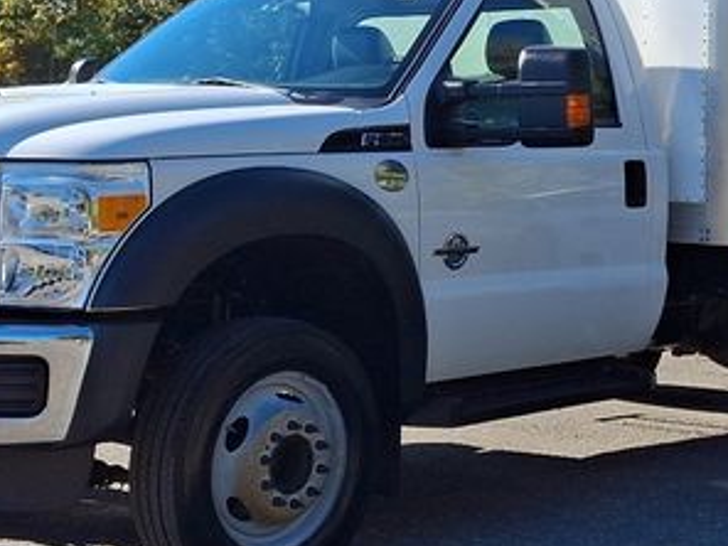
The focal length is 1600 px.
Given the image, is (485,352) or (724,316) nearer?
(485,352)

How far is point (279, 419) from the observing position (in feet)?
16.9

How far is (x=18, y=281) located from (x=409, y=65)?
1734mm

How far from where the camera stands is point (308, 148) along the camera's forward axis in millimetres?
5276

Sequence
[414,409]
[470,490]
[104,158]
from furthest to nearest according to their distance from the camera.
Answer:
[470,490] → [414,409] → [104,158]

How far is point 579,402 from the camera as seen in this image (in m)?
6.43

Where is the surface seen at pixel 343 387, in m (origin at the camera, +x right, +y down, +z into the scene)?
(-0.07, 0.37, 5.29)

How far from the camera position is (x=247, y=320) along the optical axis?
5.11 meters

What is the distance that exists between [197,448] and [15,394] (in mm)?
575

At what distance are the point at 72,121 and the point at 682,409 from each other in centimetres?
507

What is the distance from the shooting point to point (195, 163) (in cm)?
496

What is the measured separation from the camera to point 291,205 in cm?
508

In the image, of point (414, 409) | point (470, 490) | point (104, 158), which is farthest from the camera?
point (470, 490)

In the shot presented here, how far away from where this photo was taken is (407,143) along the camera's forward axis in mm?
5575

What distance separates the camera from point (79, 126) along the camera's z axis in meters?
4.94

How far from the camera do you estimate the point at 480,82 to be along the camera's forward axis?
5770mm

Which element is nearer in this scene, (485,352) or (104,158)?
(104,158)

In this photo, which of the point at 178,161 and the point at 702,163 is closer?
the point at 178,161

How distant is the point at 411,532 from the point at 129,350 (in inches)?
70.8

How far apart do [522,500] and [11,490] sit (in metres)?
2.59

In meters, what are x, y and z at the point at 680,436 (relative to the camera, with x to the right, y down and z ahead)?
(1.63, 0.84, 8.30)

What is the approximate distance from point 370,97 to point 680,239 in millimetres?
1731

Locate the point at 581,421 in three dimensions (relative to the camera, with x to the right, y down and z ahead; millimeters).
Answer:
(1159, 790, 8556)
